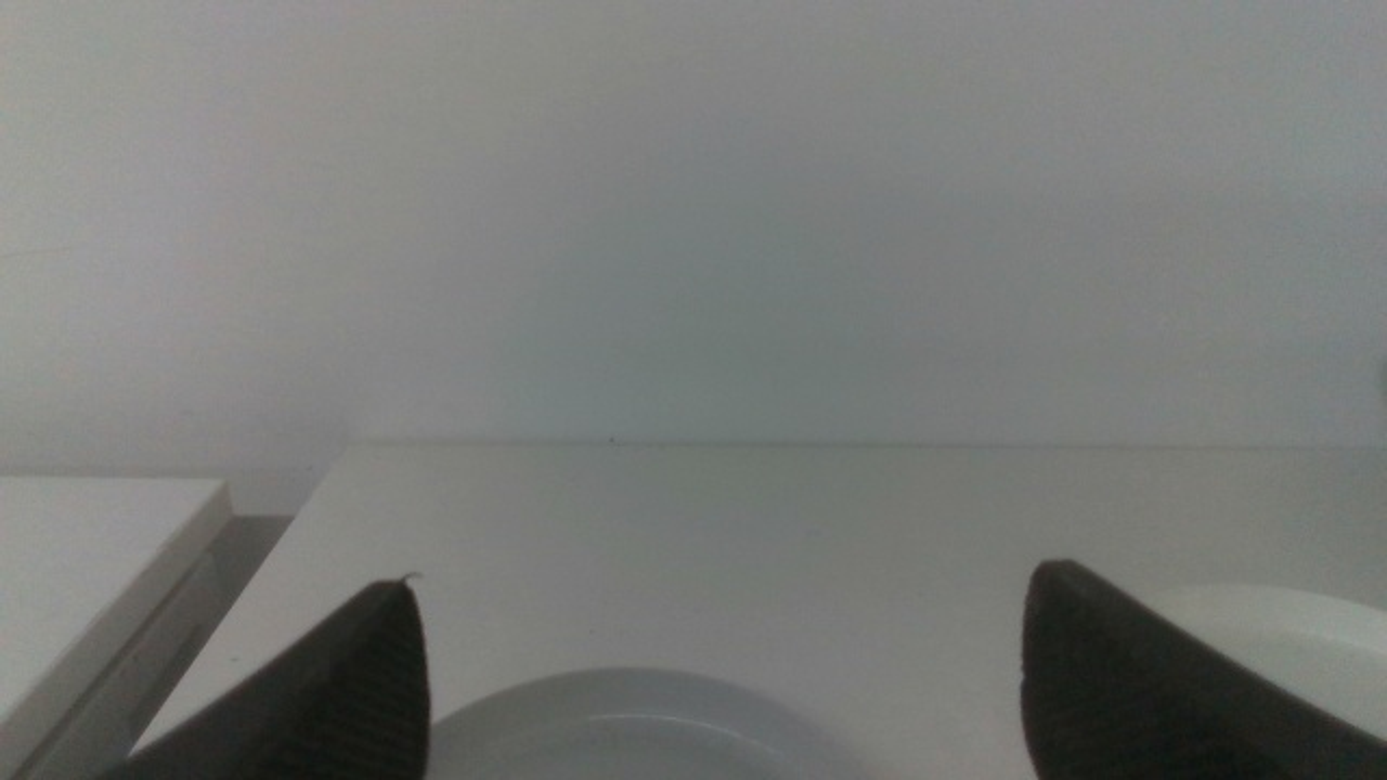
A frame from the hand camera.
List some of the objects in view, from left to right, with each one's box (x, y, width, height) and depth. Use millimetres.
white furniture: [0, 479, 232, 301], 493 mm
white furniture: [152, 446, 1235, 334], 497 mm
white plate: [427, 670, 433, 110], 401 mm
white plate: [1149, 585, 238, 154], 452 mm

